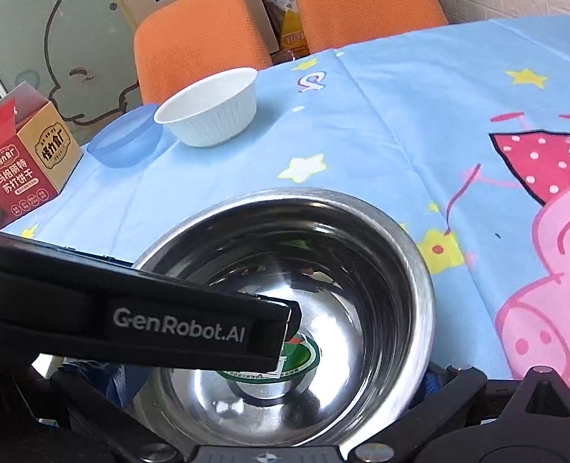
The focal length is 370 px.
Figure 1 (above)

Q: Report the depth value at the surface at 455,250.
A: 0.184 meters.
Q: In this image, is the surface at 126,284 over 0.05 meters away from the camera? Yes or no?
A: Yes.
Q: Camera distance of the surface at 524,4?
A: 0.583 meters.
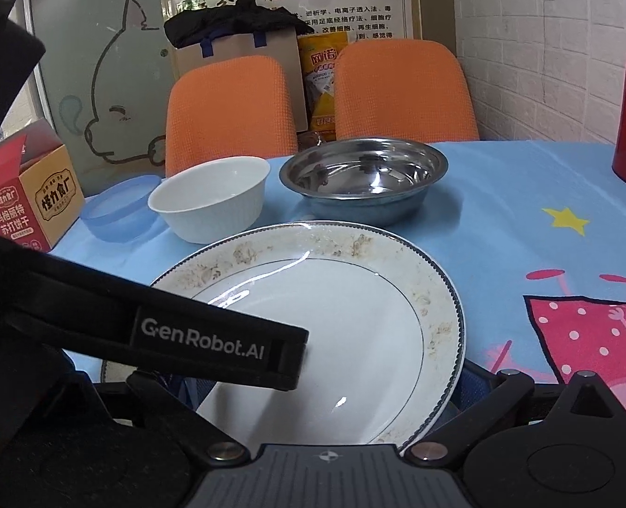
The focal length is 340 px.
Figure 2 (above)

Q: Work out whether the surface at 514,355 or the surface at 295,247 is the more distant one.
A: The surface at 295,247.
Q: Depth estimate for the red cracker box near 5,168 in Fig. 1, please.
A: 0.397 meters.
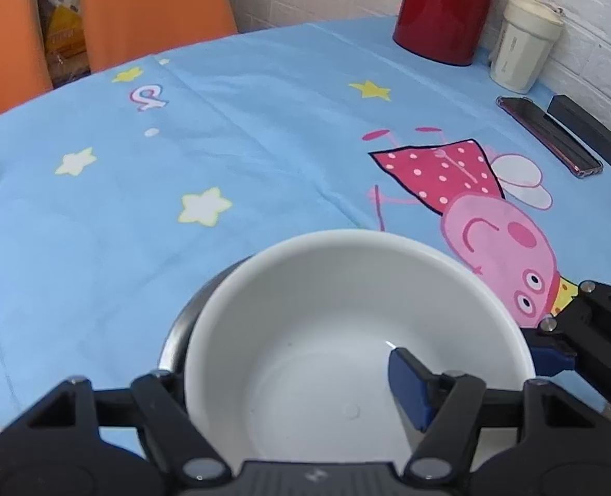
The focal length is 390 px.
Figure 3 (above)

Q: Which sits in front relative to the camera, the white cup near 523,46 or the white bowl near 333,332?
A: The white bowl.
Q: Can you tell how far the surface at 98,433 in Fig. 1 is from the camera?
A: 0.058 meters.
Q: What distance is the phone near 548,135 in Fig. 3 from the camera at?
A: 0.400 meters.
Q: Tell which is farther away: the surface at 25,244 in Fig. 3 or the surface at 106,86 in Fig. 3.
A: The surface at 106,86 in Fig. 3.
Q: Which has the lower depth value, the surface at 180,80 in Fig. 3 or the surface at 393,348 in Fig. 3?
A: The surface at 393,348 in Fig. 3.
